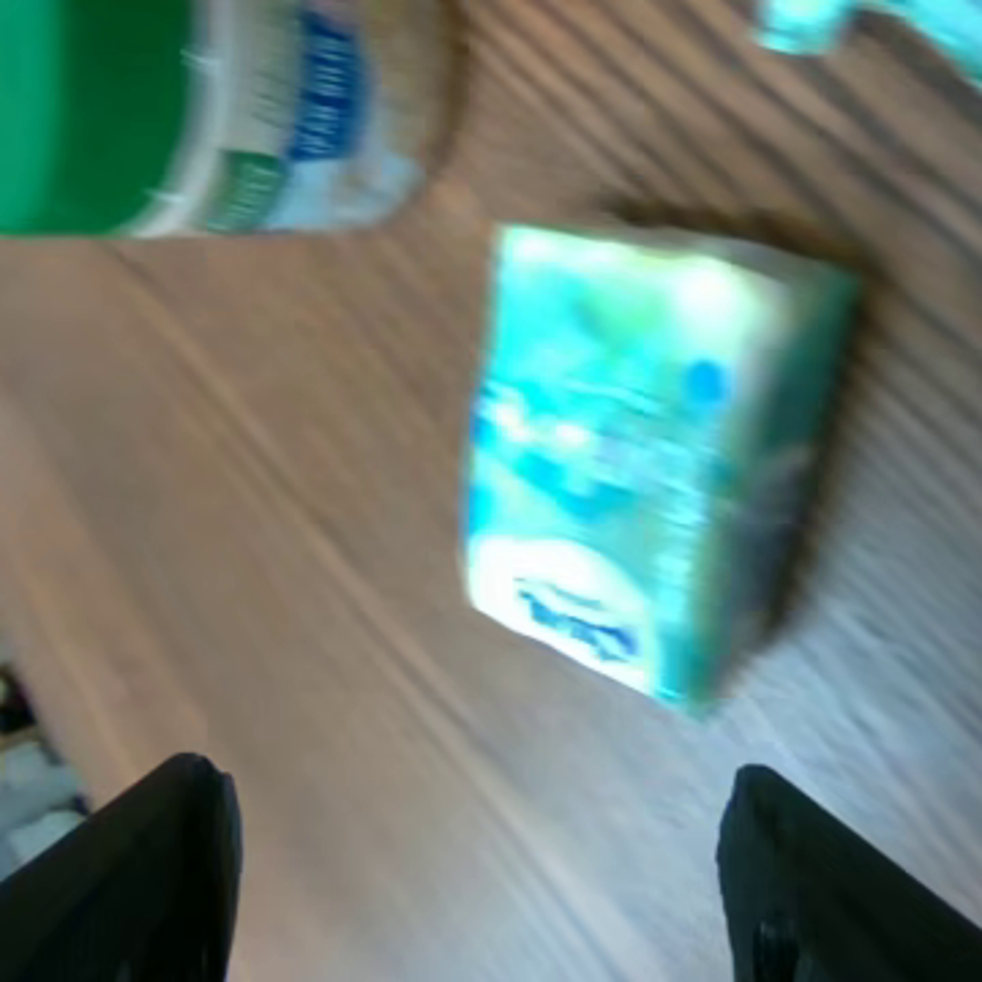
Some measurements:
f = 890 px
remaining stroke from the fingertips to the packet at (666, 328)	6 centimeters
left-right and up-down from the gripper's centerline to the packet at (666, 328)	3 centimeters right, 4 centimeters up
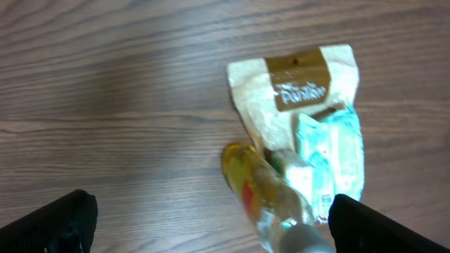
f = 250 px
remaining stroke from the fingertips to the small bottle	6 centimeters
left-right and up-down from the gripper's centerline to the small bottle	5 centimeters right, 6 centimeters down
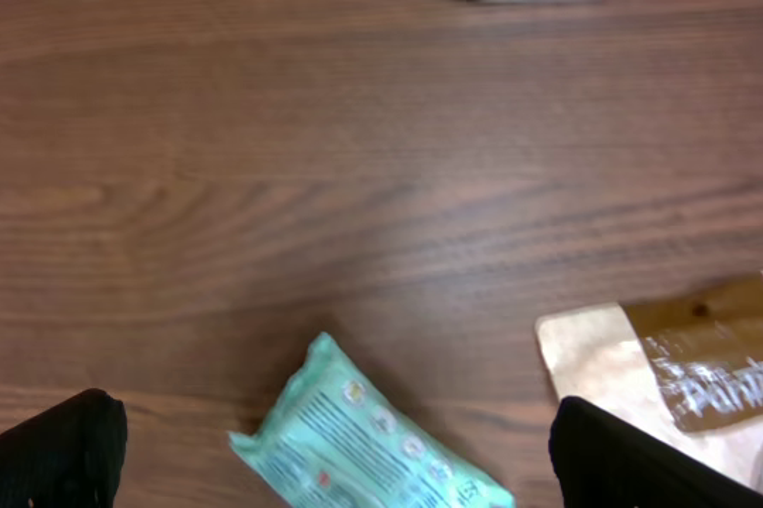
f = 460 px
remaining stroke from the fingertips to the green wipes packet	9 centimeters
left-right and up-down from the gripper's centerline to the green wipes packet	0 centimeters right, 11 centimeters down
